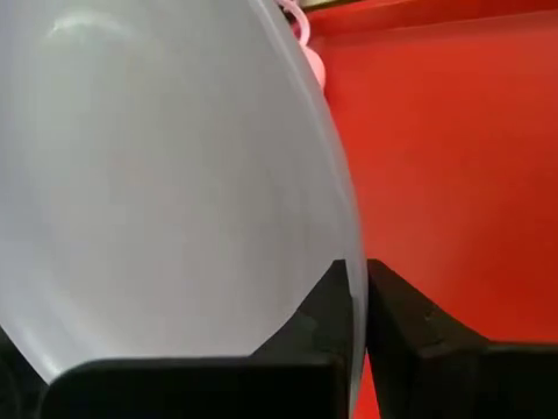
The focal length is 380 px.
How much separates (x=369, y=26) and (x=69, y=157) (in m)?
0.318

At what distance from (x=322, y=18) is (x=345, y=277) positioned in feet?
1.319

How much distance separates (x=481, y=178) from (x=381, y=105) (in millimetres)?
127

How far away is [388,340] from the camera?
0.070 metres

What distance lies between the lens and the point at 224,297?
0.488 ft

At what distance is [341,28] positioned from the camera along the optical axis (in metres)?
0.408

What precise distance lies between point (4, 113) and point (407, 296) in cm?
18.7

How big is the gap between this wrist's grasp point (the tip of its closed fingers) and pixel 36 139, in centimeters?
15.3

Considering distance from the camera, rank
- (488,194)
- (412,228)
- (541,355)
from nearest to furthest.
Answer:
(541,355) → (488,194) → (412,228)

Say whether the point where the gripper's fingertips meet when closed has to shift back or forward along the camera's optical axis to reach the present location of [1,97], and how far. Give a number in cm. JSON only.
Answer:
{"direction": "forward", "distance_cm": 6.7}

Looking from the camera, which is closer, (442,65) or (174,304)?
(174,304)

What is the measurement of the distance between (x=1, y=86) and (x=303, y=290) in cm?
15.7

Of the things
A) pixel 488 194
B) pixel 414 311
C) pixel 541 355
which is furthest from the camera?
pixel 488 194

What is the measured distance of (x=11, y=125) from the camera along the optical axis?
177mm

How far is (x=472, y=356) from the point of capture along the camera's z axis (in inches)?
1.58

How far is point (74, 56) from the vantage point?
155mm

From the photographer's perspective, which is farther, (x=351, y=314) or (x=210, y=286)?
(x=210, y=286)

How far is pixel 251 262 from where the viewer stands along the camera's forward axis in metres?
0.138

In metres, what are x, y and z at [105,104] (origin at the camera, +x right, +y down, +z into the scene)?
(-0.067, -0.041, 0.155)

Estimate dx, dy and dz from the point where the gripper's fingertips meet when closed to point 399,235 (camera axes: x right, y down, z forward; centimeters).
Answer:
(7.8, 0.3, 19.7)

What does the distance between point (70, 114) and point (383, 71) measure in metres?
0.281

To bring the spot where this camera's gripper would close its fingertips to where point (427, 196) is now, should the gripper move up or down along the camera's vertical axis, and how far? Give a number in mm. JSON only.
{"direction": "up", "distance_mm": 30}

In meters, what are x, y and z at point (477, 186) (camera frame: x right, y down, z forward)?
(0.143, -0.016, 0.259)

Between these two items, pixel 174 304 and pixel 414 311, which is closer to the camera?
pixel 414 311

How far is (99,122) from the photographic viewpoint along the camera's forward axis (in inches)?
6.25

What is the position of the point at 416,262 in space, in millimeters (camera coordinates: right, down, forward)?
(109, 42, 287)

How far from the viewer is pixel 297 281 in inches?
4.95
